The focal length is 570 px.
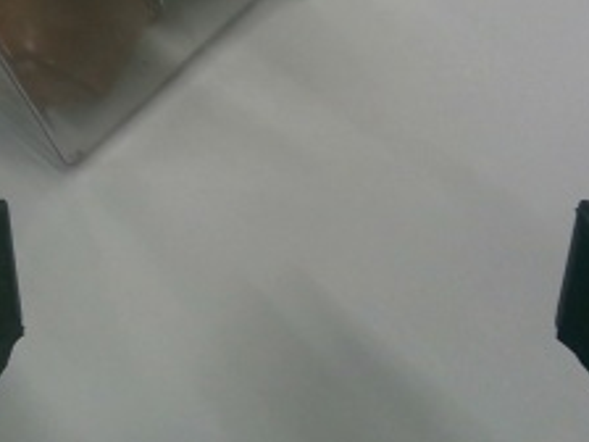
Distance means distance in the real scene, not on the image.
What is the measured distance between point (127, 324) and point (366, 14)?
0.13 metres

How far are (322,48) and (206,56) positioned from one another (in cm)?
3.8

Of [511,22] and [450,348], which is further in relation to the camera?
[511,22]

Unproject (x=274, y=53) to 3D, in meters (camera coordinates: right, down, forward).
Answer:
(-0.007, -0.054, 0.181)

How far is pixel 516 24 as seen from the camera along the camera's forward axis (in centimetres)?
19.7

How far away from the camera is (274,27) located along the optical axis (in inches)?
7.31

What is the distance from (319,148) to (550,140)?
0.228 feet

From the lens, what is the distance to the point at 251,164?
6.40 inches

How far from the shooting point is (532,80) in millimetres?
187

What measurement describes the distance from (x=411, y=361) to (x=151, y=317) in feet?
0.21

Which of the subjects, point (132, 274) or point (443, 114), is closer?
point (132, 274)

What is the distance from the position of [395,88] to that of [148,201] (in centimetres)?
8.4

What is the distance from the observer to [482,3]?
0.656 ft

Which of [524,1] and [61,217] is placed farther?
[524,1]

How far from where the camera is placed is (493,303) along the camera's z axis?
15.3 cm

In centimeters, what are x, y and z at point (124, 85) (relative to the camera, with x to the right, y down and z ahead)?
(-4.6, -3.7, 15.1)

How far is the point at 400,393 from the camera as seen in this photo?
140mm

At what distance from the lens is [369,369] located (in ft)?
0.47

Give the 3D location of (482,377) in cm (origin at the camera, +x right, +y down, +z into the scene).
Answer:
(4.5, 3.7, 14.4)

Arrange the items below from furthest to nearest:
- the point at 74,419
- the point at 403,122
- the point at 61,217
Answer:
the point at 403,122 → the point at 61,217 → the point at 74,419

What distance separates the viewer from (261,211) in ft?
0.51

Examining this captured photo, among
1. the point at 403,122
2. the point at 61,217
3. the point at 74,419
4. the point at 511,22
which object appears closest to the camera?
the point at 74,419

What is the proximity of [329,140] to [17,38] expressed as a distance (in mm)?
90
